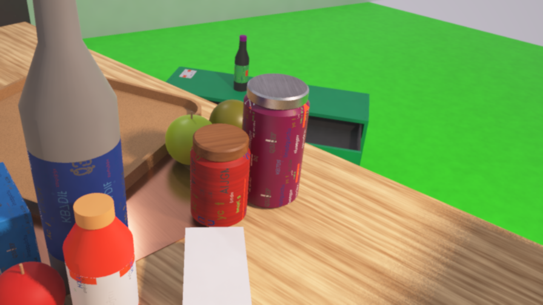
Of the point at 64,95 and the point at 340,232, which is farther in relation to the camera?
the point at 340,232

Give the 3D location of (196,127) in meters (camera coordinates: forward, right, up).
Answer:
(0.651, -0.096, 0.031)

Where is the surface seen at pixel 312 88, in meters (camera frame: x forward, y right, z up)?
(2.214, 0.178, 0.278)

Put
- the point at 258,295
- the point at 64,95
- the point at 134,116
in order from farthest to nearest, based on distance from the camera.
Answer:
the point at 134,116, the point at 258,295, the point at 64,95

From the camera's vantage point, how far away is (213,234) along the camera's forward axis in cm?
51.2

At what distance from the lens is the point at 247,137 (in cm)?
54.9

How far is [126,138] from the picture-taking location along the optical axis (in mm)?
724

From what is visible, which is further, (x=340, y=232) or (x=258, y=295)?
(x=340, y=232)

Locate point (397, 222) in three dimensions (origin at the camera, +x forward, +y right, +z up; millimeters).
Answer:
(617, 152, -85)

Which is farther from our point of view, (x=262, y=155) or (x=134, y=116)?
(x=134, y=116)

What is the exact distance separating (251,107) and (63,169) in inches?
8.57

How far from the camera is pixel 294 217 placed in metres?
0.609

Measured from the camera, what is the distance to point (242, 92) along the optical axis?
2121 mm

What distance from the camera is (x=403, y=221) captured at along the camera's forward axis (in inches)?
24.36

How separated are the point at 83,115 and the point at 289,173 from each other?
267 millimetres

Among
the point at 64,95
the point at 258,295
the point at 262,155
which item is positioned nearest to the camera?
the point at 64,95

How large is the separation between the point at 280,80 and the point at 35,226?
315 millimetres

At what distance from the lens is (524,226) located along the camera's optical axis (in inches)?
85.71

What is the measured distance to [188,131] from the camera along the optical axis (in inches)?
25.45

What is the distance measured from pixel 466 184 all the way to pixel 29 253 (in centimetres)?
225.1

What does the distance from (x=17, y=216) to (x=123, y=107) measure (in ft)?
1.198

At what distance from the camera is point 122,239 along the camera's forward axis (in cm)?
41.0

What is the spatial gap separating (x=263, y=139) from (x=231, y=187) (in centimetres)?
6.4
